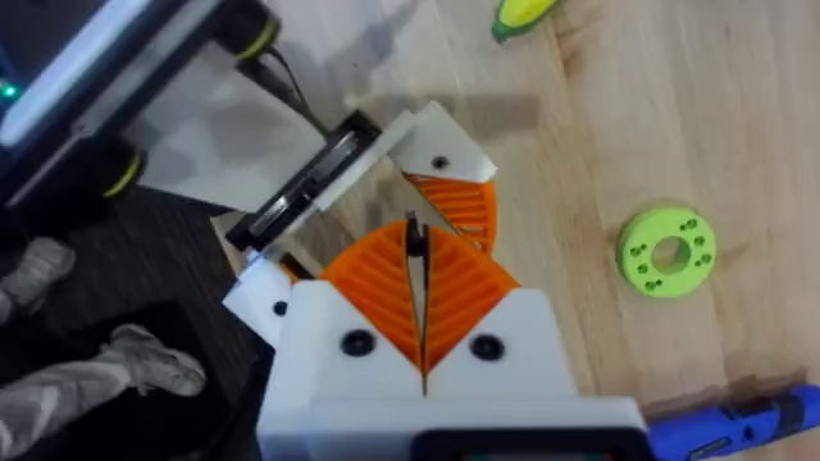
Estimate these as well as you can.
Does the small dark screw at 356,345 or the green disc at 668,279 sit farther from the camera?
the green disc
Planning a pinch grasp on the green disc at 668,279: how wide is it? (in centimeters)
9.1 cm
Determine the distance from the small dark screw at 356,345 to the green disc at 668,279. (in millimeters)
402 mm
